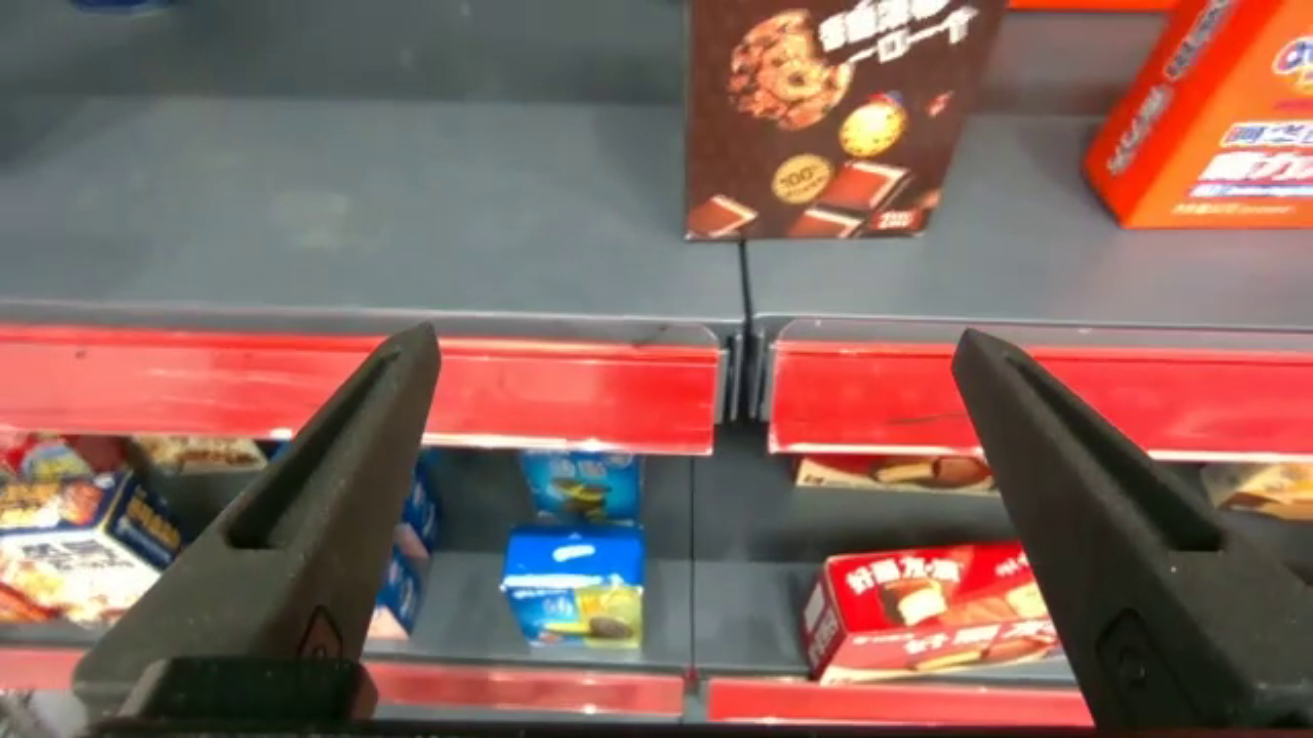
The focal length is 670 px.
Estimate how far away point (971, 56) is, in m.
0.196
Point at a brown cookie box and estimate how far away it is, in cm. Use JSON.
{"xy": [829, 113], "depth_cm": 21.1}
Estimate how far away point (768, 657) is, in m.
0.543
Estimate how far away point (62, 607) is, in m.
0.533
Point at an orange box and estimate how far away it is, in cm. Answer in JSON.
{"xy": [1211, 113], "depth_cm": 21.5}
